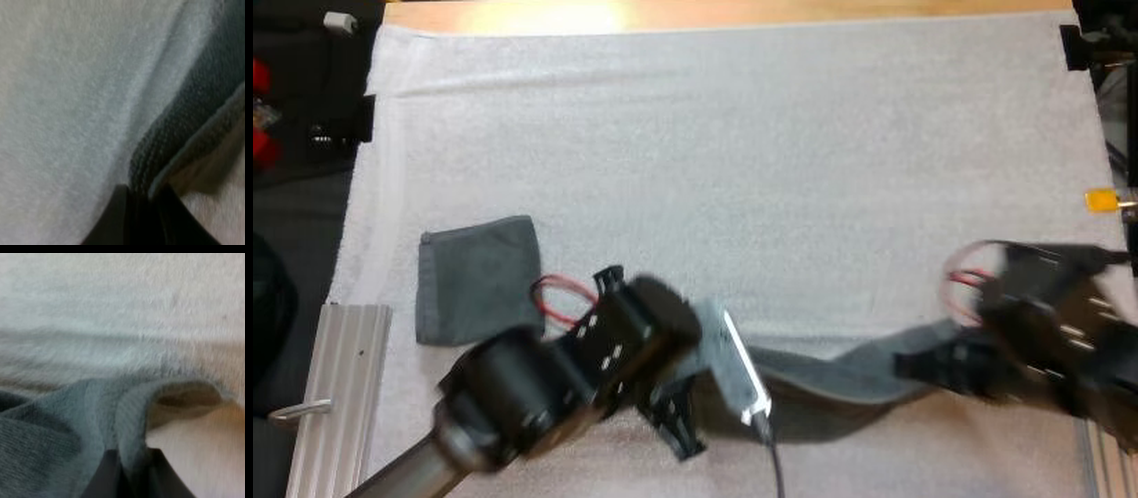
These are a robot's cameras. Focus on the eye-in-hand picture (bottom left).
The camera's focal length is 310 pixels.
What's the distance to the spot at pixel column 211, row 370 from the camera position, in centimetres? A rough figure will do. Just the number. 35
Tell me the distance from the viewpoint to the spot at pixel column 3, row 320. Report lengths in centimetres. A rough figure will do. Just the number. 42
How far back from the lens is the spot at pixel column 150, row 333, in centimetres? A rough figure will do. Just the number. 37
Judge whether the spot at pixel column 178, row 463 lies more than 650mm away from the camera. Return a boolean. False
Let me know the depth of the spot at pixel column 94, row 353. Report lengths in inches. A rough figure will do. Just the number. 15
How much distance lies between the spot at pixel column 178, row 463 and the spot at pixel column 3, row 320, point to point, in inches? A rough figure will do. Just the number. 11
